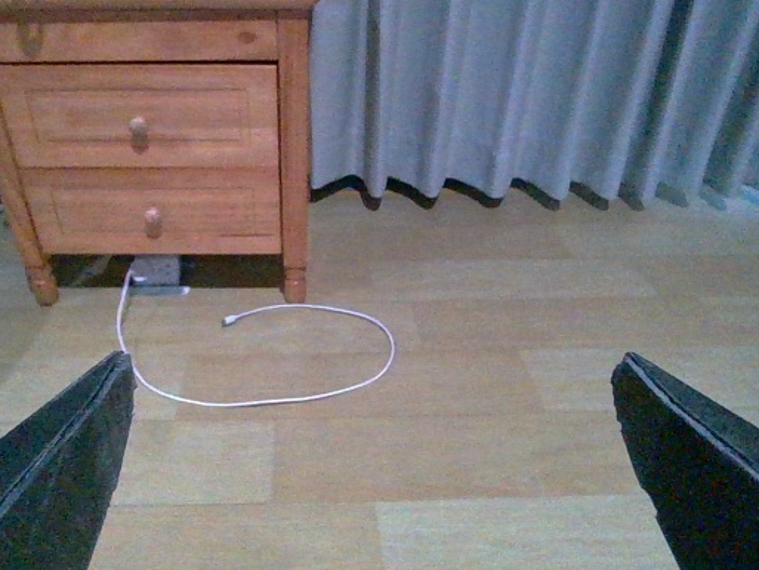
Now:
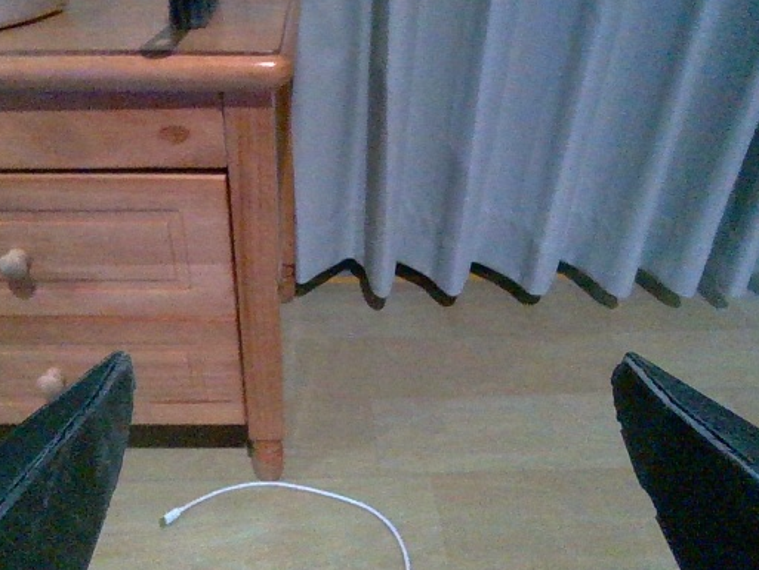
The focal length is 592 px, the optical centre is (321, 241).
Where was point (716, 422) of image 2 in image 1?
on the gripper
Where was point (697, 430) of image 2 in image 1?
on the gripper
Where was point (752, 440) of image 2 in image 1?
on the gripper
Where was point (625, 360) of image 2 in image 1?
on the gripper
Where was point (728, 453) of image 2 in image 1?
on the gripper
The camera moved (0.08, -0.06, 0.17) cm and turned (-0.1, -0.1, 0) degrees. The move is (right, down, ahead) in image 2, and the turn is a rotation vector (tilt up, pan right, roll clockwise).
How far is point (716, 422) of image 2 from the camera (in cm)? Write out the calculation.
Same point in image 1: it moves with the camera, so can't triangulate
Depth ≈ 8.0 cm
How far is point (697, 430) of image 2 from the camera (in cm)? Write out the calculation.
Same point in image 1: it moves with the camera, so can't triangulate
Depth ≈ 8.0 cm
